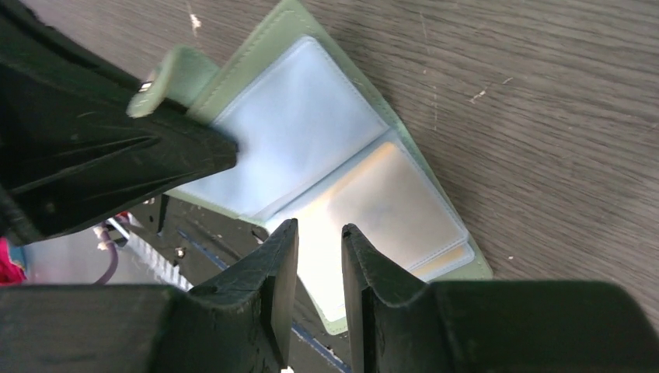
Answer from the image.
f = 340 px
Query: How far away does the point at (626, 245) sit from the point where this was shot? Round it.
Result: It's about 12 centimeters away.
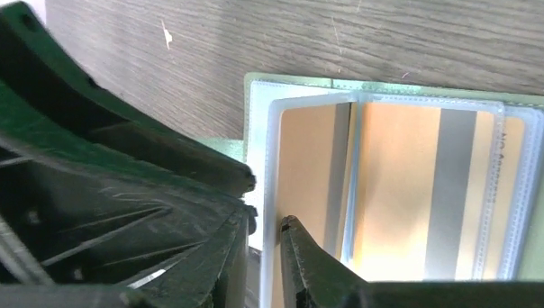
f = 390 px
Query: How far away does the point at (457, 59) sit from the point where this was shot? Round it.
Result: It's about 15 centimeters away.
